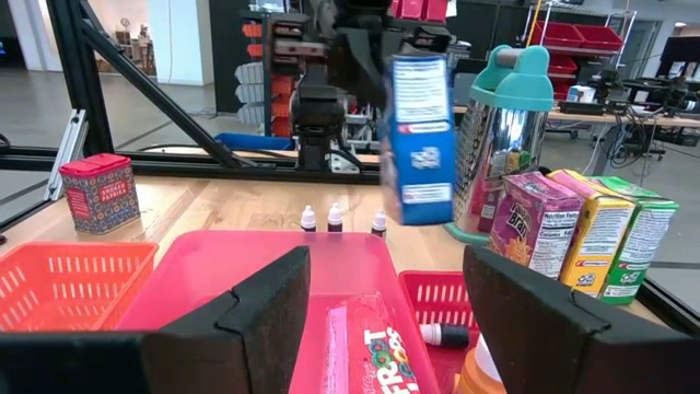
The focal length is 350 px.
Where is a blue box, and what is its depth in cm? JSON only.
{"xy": [419, 178], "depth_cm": 25.0}
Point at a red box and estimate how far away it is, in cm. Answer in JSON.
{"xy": [98, 176], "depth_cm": 40.5}
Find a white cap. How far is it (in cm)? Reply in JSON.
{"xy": [334, 213], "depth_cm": 43.6}
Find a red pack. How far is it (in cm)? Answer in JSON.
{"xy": [368, 367], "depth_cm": 12.4}
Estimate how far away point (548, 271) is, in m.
0.331
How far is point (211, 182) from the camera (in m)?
0.595
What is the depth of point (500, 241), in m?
0.366
